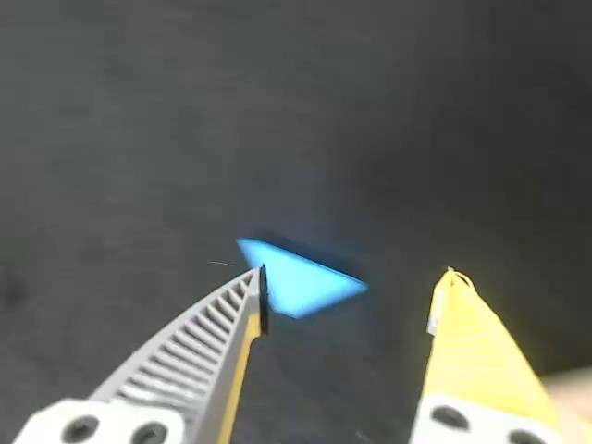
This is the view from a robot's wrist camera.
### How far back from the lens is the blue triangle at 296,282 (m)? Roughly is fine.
0.16 m

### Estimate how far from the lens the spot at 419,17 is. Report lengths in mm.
156 mm

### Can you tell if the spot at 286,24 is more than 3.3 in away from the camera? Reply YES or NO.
YES

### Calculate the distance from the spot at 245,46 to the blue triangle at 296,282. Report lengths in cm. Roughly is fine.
10 cm

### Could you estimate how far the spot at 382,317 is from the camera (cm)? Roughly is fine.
17 cm

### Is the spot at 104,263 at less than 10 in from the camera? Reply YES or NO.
YES

